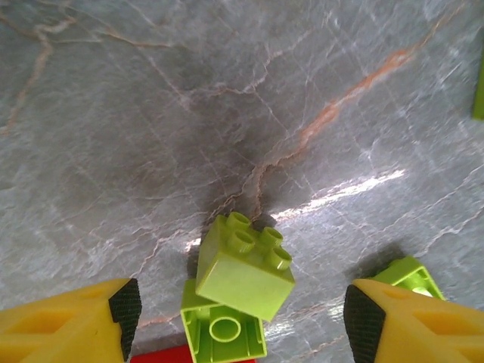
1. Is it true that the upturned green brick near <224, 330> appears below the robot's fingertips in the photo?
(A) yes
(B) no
(A)
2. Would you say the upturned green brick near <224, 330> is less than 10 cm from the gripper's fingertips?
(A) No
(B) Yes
(B)
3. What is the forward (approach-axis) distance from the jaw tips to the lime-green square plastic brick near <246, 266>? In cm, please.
1.1 cm
